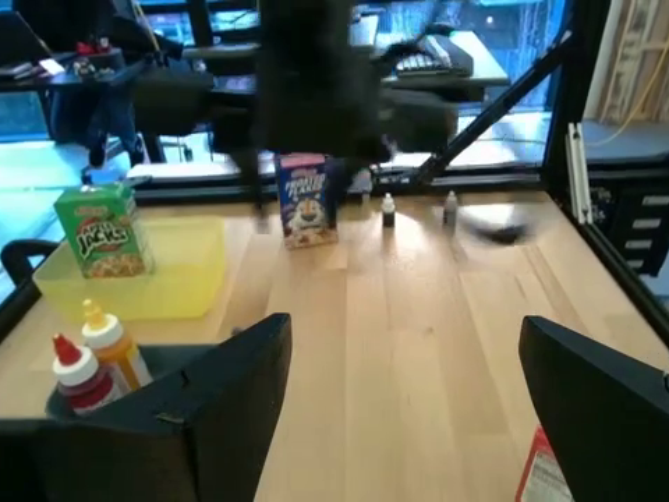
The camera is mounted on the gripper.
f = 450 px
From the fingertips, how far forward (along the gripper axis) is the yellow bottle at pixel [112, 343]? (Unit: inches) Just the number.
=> 8.9
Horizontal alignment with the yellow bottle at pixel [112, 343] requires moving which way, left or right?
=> left
